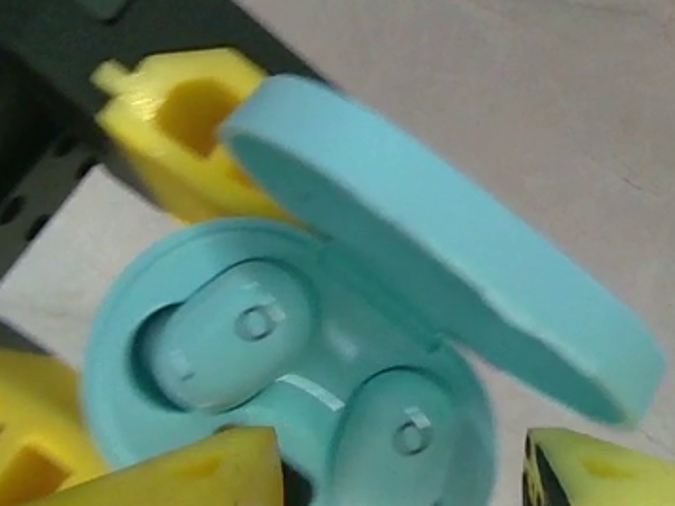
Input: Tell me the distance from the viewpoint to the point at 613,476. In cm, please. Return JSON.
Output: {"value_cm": 7.7}
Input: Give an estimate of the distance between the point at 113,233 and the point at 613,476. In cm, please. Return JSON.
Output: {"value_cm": 29.8}
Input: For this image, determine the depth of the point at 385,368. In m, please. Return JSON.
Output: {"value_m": 0.103}
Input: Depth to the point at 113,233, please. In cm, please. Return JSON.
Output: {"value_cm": 34.3}
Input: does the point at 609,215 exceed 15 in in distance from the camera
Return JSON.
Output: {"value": false}
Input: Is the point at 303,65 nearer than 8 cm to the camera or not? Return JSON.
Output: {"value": false}
